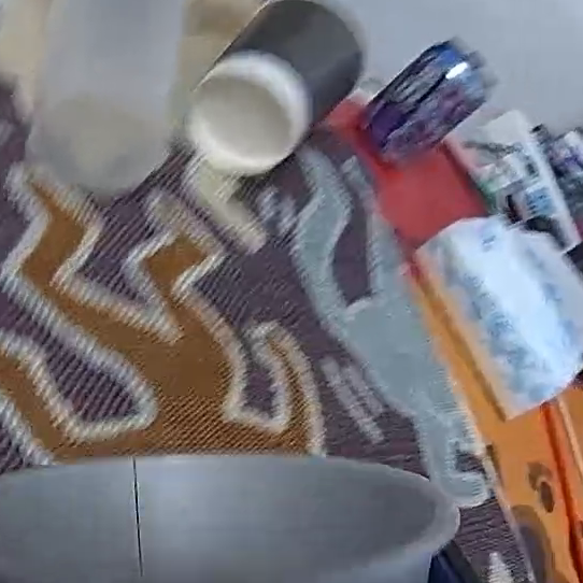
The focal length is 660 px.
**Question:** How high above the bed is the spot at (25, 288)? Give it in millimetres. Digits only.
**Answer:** 0

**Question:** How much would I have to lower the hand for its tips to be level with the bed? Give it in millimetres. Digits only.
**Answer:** 78

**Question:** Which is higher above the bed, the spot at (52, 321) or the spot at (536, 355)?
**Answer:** spot at (536, 355)

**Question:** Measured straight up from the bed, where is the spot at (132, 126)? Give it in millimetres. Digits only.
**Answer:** 41

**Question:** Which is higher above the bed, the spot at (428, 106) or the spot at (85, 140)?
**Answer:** spot at (428, 106)

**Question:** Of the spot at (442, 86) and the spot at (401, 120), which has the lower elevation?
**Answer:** spot at (401, 120)

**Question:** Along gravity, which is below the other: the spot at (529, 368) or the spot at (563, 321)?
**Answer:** spot at (529, 368)

